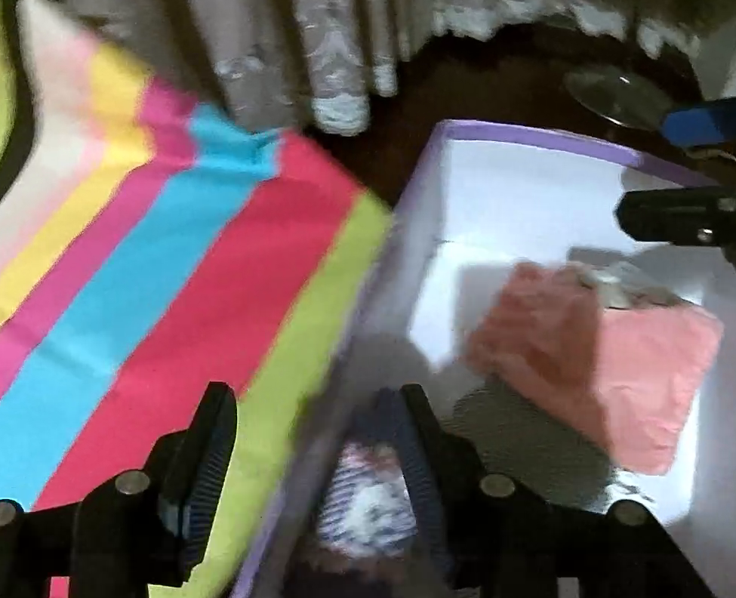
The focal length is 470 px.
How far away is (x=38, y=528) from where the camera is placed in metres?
0.060

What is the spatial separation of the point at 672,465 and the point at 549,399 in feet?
0.349

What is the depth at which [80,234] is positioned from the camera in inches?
10.96

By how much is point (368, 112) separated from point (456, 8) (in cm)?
82.0

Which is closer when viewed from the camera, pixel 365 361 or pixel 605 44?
pixel 365 361

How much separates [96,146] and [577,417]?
401mm

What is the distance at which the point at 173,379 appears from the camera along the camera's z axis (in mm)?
216

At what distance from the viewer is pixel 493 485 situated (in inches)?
3.08

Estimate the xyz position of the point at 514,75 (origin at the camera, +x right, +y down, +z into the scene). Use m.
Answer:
(0.568, -0.816, 1.539)

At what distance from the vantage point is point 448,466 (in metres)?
0.086

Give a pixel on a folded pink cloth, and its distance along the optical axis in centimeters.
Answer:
(598, 355), 27.2 centimeters

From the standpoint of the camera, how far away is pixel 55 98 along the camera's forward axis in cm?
29.0

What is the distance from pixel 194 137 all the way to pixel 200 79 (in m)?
0.563

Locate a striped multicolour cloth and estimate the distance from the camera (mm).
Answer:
(139,265), 259 mm

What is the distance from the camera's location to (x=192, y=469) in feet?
0.261

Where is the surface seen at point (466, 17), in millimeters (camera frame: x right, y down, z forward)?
(419, -1084, 1562)

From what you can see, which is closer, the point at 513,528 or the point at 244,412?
the point at 513,528

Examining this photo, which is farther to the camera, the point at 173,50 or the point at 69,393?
the point at 173,50

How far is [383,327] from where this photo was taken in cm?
26.6
